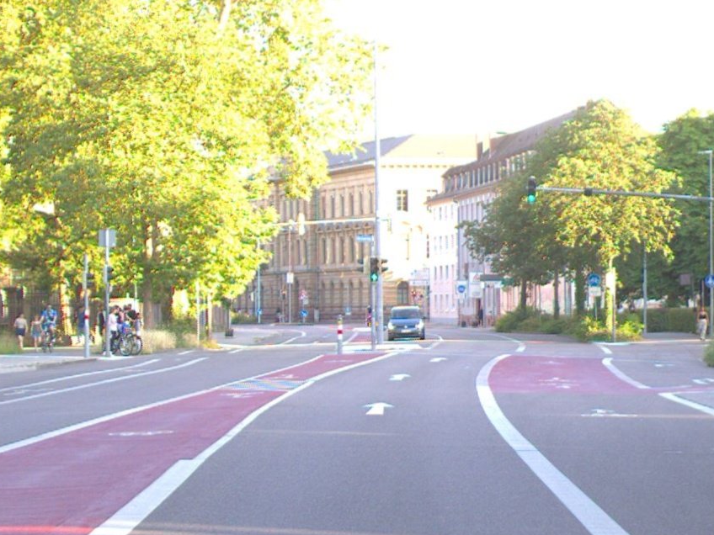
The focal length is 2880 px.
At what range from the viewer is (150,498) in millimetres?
23010

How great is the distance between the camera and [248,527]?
20303 millimetres

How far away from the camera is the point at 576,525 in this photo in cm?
2050

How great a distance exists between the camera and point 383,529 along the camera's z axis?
20109mm
